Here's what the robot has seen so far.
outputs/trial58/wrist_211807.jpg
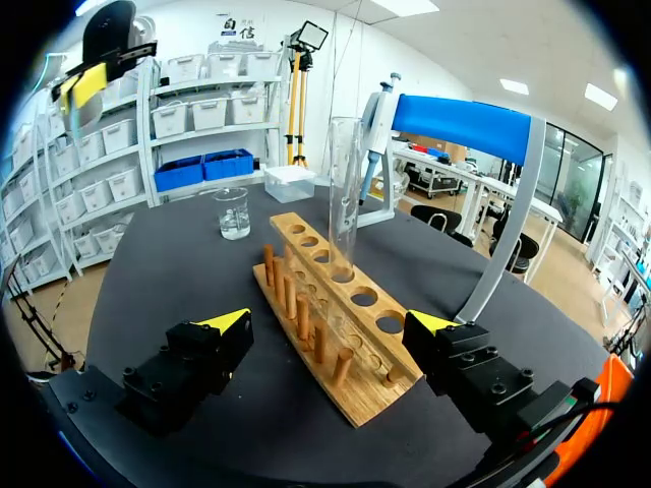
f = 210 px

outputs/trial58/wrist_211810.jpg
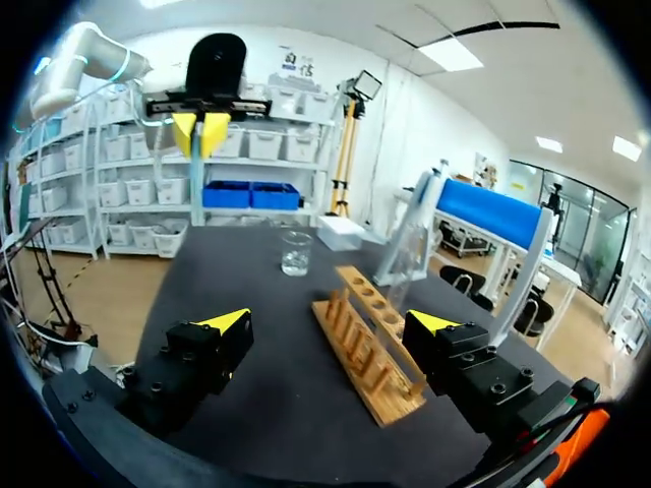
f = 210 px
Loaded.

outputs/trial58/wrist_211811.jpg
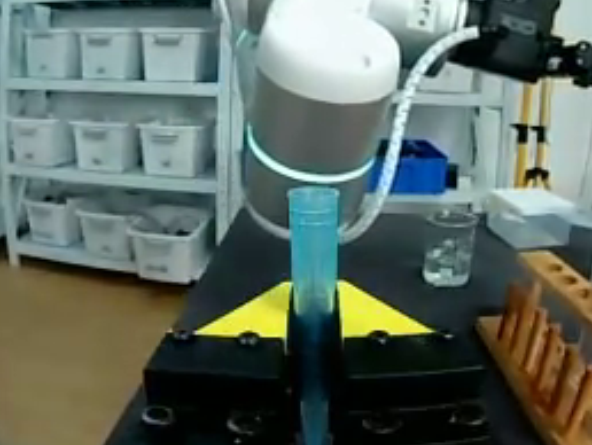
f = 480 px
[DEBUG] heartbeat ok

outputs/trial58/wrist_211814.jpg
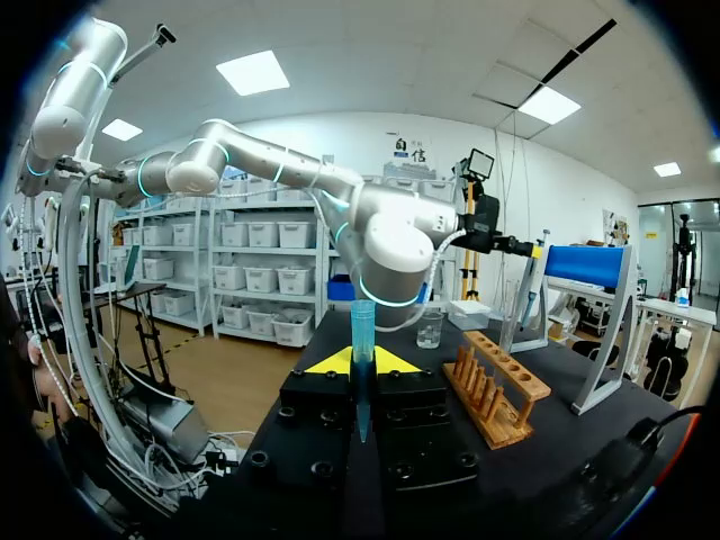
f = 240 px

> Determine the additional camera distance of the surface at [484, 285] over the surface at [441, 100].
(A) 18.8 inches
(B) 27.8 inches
(A) 18.8 inches
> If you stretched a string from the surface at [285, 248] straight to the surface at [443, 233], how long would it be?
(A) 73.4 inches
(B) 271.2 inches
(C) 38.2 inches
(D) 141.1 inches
(A) 73.4 inches
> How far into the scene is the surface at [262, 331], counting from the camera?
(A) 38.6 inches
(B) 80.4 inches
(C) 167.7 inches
(B) 80.4 inches
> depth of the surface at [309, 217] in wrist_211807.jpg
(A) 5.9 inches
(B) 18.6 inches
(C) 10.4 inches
(B) 18.6 inches
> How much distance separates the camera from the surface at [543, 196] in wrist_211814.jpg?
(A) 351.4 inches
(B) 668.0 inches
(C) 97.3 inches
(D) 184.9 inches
(C) 97.3 inches
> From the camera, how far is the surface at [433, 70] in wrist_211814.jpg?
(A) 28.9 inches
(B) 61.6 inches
(B) 61.6 inches
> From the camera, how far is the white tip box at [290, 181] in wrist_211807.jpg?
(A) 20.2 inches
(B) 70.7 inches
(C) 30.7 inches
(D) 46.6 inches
(A) 20.2 inches
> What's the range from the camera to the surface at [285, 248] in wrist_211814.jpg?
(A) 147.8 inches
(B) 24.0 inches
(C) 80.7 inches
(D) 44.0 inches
(C) 80.7 inches
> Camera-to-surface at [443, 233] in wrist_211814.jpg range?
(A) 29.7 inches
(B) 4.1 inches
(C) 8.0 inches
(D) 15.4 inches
(D) 15.4 inches
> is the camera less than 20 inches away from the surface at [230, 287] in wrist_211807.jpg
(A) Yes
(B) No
(A) Yes
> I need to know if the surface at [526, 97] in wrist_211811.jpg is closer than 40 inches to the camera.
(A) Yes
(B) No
(B) No
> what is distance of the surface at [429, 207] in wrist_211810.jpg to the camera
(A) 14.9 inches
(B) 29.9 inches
(A) 14.9 inches
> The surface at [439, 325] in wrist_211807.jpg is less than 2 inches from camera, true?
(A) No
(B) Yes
(A) No
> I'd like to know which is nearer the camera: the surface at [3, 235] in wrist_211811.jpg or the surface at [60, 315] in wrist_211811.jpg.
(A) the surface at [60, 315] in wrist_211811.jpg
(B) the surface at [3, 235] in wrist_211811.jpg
(A) the surface at [60, 315] in wrist_211811.jpg
